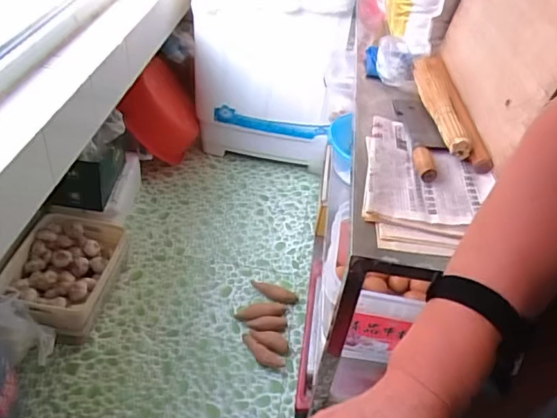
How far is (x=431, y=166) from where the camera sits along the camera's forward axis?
75.9cm

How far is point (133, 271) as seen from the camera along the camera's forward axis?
5.120 ft

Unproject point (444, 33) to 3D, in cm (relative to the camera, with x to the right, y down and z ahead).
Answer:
(34.9, -37.0, 105.6)

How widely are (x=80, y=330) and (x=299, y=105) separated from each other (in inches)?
43.68

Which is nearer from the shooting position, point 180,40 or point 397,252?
point 397,252

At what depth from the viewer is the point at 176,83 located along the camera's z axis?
175.6cm

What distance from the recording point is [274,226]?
1.805 meters

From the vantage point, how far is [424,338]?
1.280ft

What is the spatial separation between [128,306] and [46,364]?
0.899 ft

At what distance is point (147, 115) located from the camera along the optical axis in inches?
64.49

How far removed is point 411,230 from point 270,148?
1.323 m

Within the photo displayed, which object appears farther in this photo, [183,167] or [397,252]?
[183,167]

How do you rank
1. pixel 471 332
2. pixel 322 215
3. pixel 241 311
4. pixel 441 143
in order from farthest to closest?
pixel 322 215
pixel 241 311
pixel 441 143
pixel 471 332

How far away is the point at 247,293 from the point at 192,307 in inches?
7.09

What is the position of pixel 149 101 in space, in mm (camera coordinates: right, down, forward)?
(-421, -350, 1608)

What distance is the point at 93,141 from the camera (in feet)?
4.487

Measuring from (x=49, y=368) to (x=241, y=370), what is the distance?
0.506 metres

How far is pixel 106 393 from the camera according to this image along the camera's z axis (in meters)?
1.273

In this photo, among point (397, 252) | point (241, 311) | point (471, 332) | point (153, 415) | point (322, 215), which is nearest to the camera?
point (471, 332)

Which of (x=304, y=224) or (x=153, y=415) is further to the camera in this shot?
(x=304, y=224)

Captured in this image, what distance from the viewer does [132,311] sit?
146.4cm

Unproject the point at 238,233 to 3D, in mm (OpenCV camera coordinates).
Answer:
(-143, 87, 1748)

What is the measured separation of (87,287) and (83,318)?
0.279 feet
